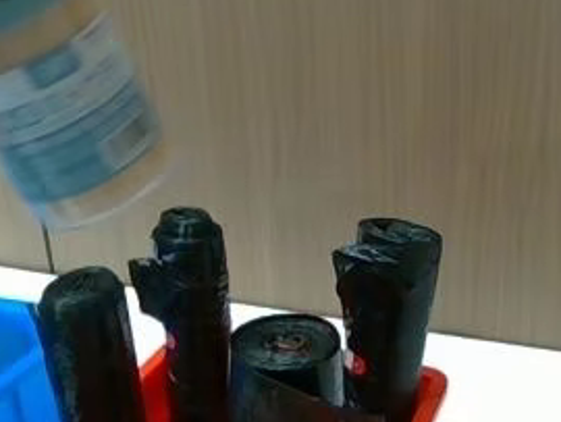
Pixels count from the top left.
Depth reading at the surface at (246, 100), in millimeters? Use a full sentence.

Seen from the camera, the surface at (246, 100) lies at a depth of 647 millimetres.

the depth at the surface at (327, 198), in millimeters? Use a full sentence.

The distance between the camera and the surface at (327, 198) comes out to 648 millimetres.

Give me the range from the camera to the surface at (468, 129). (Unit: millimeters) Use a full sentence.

The depth at the surface at (468, 129) is 581 millimetres.

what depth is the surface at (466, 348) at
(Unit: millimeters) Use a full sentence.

The distance between the camera and the surface at (466, 348) comes out to 632 millimetres.

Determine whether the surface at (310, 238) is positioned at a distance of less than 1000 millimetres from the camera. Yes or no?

Yes.

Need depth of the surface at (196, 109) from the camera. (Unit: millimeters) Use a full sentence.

The estimated depth of the surface at (196, 109) from the camera is 667 millimetres.

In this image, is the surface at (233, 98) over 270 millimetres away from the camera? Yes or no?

Yes.

